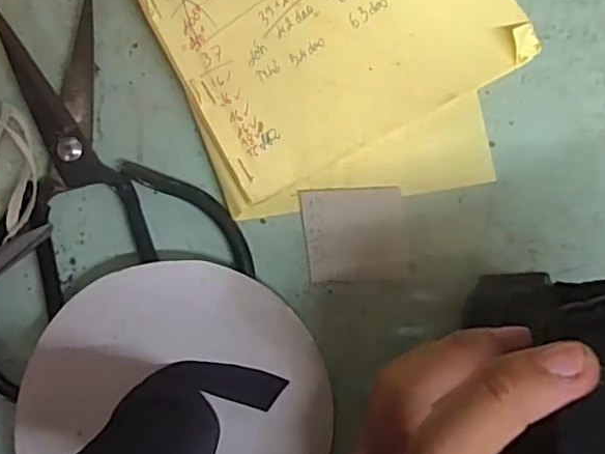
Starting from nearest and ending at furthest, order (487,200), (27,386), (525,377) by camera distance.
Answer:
(525,377) < (27,386) < (487,200)

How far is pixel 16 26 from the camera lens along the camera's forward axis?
26.6 centimetres

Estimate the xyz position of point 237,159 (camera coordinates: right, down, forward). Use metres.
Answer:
(-0.029, -0.031, 0.267)

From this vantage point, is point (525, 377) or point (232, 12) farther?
point (232, 12)

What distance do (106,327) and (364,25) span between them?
0.589ft

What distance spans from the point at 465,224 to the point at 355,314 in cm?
6.5

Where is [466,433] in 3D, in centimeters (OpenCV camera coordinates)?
(4.3, 5.5, 17.8)

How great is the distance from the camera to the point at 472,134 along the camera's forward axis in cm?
29.1

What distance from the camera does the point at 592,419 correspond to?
183 mm

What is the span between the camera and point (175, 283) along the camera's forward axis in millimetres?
263

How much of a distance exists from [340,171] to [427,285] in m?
0.065

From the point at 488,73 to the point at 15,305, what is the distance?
242 mm

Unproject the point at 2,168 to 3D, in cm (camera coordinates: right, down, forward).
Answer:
(-14.1, -2.8, 27.1)

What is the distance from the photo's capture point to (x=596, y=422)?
0.183 meters

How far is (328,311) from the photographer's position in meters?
0.286

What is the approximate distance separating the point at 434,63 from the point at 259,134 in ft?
0.285

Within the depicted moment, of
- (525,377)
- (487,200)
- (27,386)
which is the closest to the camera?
(525,377)

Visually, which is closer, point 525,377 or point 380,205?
point 525,377

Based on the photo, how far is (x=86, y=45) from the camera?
26.9cm

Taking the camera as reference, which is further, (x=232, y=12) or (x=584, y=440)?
(x=232, y=12)

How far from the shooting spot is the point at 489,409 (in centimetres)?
17.5

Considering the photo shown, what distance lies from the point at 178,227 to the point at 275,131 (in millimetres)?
63

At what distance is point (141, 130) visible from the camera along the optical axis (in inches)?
10.92
